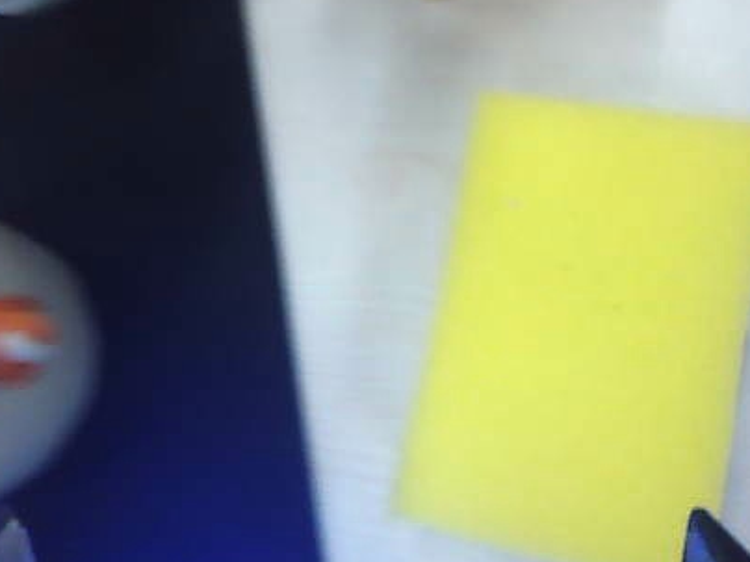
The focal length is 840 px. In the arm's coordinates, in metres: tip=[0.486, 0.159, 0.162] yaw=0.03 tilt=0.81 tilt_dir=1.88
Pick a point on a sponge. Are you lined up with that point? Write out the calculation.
Sponge: pixel (574, 420)
Going straight down, the gripper lands at: (512, 459)
Offset right in the picture ~ 0.013 m
Offset up in the picture ~ 0.009 m
Picture right, in the arm's axes = (cos(yaw), sin(yaw)) = (cos(0.03), sin(0.03)) = (1.000, 0.030)
Picture up, in the arm's axes = (-sin(yaw), cos(yaw)) = (-0.030, 1.000)
Move = offset right * picture right + offset up * picture up = 0.013 * (1.000, 0.030) + 0.009 * (-0.030, 1.000) = (0.013, 0.009) m
Target = tip + move = (0.486, 0.159) + (0.013, 0.009) = (0.499, 0.168) m
Distance to move = sqrt(0.013**2 + 0.009**2) = 0.016 m
Lined up (within 0.02 m)? 0.016 < 0.02, so yes
